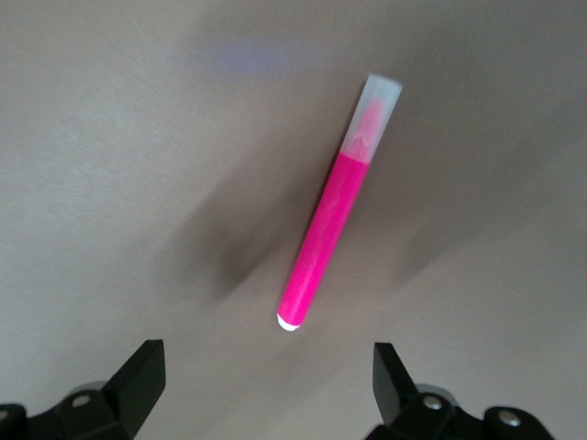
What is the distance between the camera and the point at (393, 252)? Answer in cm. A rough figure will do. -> 19 centimeters
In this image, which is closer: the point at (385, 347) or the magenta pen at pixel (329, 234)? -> the point at (385, 347)
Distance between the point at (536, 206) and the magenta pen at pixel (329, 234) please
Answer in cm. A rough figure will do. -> 11 centimeters
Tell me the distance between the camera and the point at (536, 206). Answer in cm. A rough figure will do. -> 18 centimeters
